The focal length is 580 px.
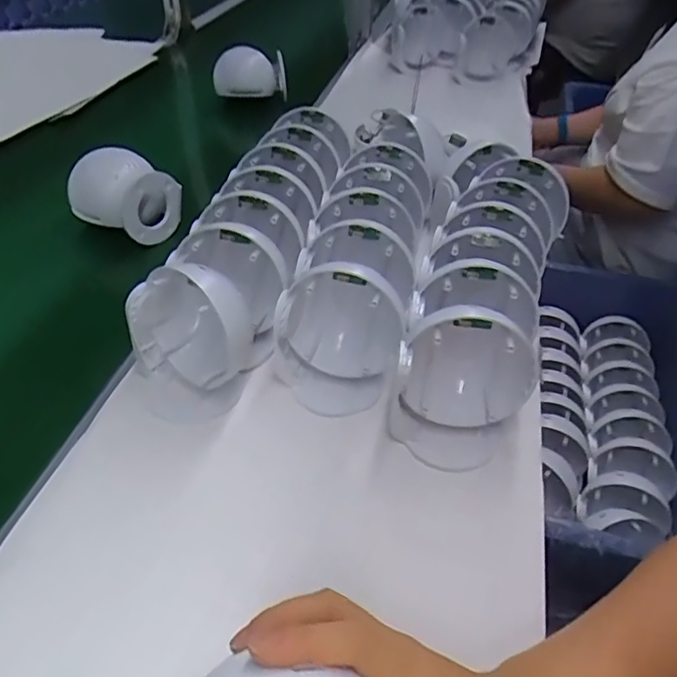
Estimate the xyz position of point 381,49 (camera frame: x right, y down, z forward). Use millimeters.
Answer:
(87, -586, 1181)

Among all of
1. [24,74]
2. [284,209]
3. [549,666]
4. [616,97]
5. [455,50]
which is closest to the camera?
[549,666]

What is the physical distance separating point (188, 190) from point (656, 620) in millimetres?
1364

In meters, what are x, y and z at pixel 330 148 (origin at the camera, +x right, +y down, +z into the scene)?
(-0.010, -0.221, 0.678)

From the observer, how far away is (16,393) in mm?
742

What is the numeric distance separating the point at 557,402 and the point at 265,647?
2.283ft

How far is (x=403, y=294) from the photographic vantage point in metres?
0.548

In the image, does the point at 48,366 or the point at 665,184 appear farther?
the point at 665,184

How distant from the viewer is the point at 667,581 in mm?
366

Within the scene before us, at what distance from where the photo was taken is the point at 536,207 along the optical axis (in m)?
0.586

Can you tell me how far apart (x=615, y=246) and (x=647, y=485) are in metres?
0.425

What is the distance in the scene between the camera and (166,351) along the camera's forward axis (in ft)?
1.744

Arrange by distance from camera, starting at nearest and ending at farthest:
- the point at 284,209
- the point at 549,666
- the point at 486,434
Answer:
the point at 549,666
the point at 486,434
the point at 284,209

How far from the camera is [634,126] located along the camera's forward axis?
789mm

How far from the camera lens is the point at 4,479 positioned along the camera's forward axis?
74.4 cm

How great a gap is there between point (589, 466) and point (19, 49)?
4.692 ft

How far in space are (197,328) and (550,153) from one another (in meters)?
0.866

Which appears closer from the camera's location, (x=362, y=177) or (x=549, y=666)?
(x=549, y=666)

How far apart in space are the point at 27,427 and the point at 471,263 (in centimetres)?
60.1

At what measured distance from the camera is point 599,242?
985 millimetres

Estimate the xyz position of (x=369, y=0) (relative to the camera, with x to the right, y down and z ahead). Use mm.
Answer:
(61, -668, 1153)

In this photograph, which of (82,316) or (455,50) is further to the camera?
(455,50)

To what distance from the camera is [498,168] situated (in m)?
0.634
